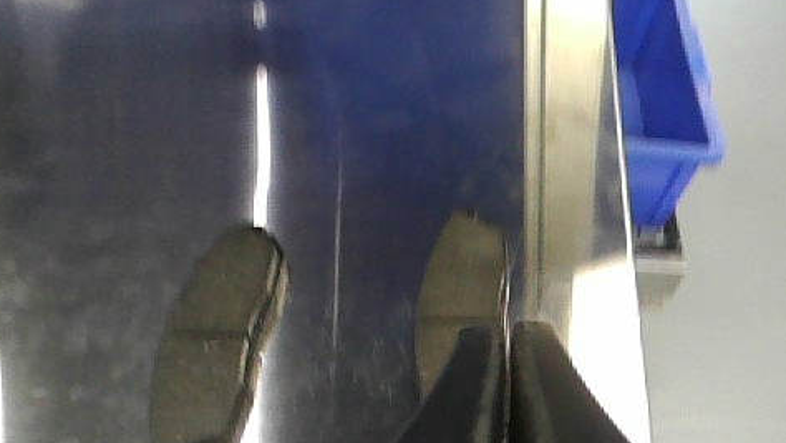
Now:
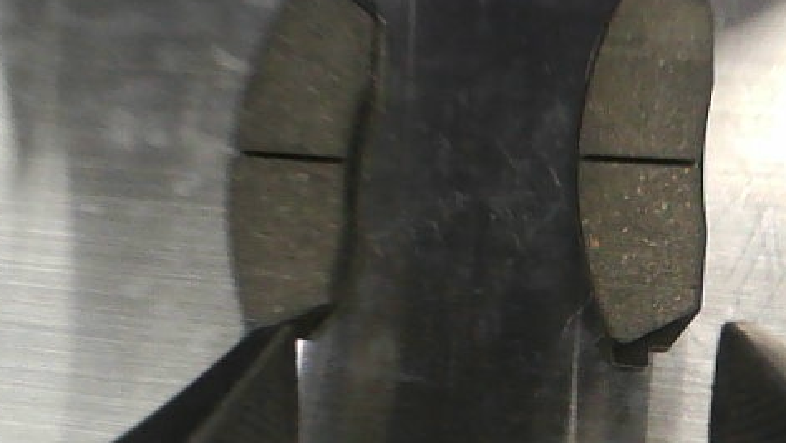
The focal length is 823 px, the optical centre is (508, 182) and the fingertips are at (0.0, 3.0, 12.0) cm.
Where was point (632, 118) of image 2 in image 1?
[451, 295]
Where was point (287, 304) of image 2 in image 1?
[187, 434]
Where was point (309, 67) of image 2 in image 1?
[229, 276]
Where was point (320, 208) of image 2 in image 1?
[224, 366]
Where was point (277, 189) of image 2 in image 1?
[193, 355]
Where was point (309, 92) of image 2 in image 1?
[227, 291]
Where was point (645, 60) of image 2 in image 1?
[459, 263]
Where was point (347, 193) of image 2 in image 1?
[246, 360]
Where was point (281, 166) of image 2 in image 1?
[198, 339]
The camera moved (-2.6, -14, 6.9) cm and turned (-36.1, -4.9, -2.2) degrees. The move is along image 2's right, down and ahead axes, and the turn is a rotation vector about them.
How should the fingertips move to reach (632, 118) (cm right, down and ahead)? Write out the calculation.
In image 1: (451, 295)
Lens distortion: small
Without the rotation = (451, 295) rotated by (36.1, 4.9, 2.2) degrees = (528, -262)
Disparity in y = -262 - 118 = -380 px
Pixels from centre = -262 - 182 = -444 px
Depth = (focal length * move down - pixels from centre * move ahead) / disparity = (823 * (-14) - (-444) * 6.9) / (-380) = (-11522 - (-3063.6)) / (-380) = -8458.4 / (-380) = 22.3 cm
Right of the camera = (x - centre x) * depth / focal length = (632 - 508) * 22.3 / 823 = 3.4 cm
Down from the camera = (y - centre y) * depth / focal length = (118 - 182) * 22.3 / 823 = -1.7 cm
From the fingertips = (right, down, depth) - fingertips = (3.4, -1.7, 22.3) - (0.0, 3.0, 12.0) = (3.4, -4.7, 10.3) cm
Is that point where the fingertips would close? no
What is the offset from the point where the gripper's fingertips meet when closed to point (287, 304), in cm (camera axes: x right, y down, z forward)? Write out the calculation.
In image 1: (187, 434)
Lens distortion: small
Without the rotation = (187, 434) rotated by (36.1, 4.9, 2.2) degrees = (264, -114)
Disparity in y = -114 - 304 = -418 px
Pixels from centre = -114 - 182 = -296 px
Depth = (focal length * move down - pixels from centre * move ahead) / disparity = (823 * (-14) - (-296) * 6.9) / (-418) = (-11522 - (-2042.4)) / (-418) = -9479.6 / (-418) = 22.7 cm
Right of the camera = (x - centre x) * depth / focal length = (287 - 508) * 22.7 / 823 = -6.1 cm
Down from the camera = (y - centre y) * depth / focal length = (304 - 182) * 22.7 / 823 = 3.4 cm
From the fingertips = (right, down, depth) - fingertips = (-6.1, 3.4, 22.7) - (0.0, 3.0, 12.0) = (-6.1, 0.4, 10.7) cm
Is that point where the fingertips would close? no
